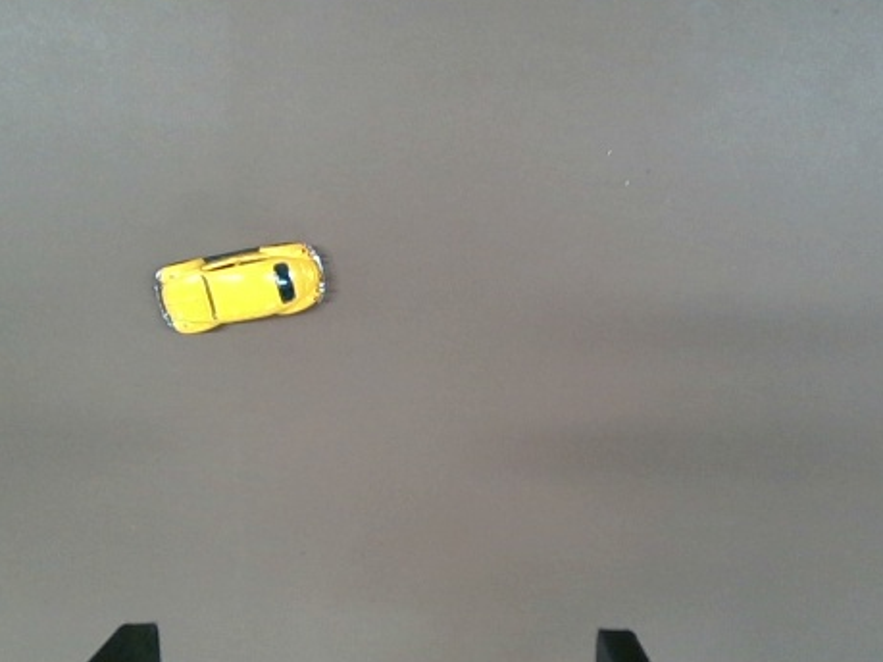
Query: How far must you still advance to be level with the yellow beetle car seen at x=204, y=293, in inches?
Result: Roughly 12.9 in.
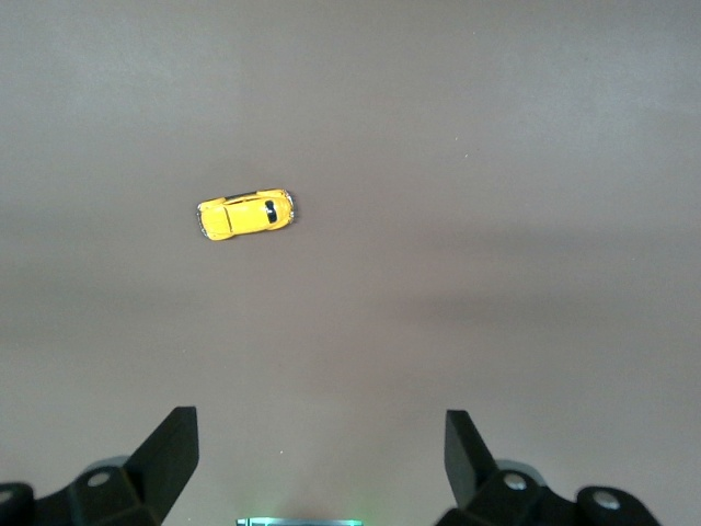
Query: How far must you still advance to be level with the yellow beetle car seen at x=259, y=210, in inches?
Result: Roughly 12.8 in.
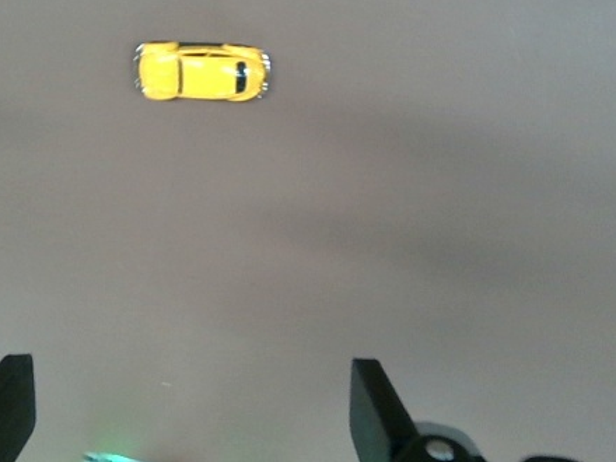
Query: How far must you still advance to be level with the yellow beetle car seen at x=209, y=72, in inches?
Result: Roughly 11.3 in.
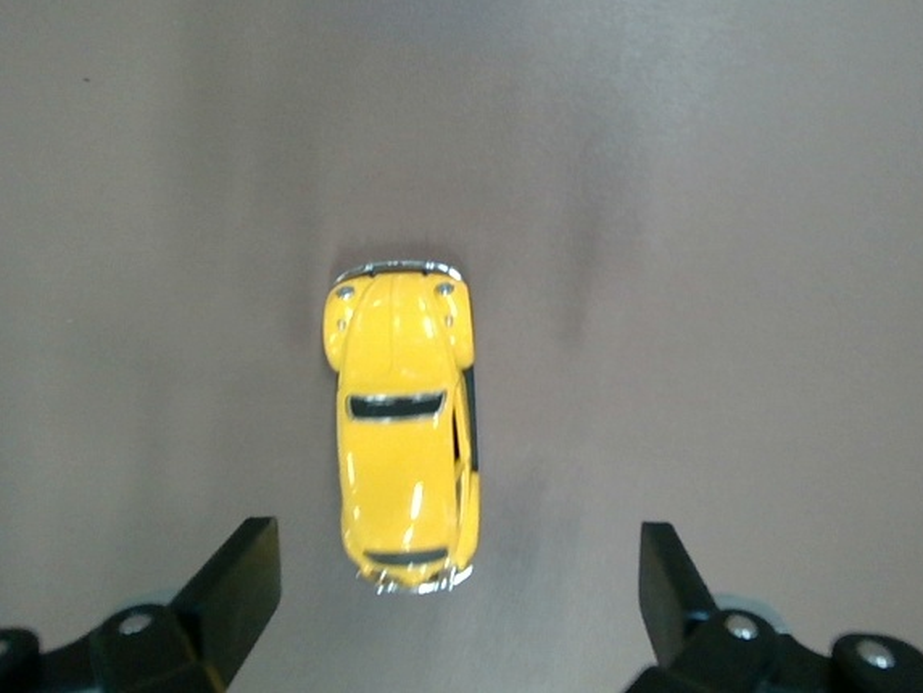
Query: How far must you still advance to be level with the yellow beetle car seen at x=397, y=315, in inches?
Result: Roughly 1.1 in.
